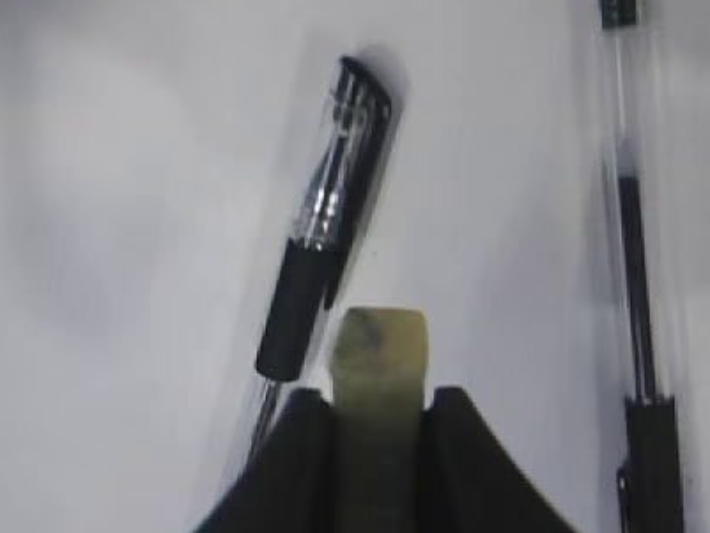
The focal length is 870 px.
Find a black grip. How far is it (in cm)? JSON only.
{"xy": [308, 270], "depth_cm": 18.0}
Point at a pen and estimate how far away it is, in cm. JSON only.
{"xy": [360, 110], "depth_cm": 17.3}
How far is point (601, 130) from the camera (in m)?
0.174
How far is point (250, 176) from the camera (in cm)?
18.5
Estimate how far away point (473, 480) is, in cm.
9.0
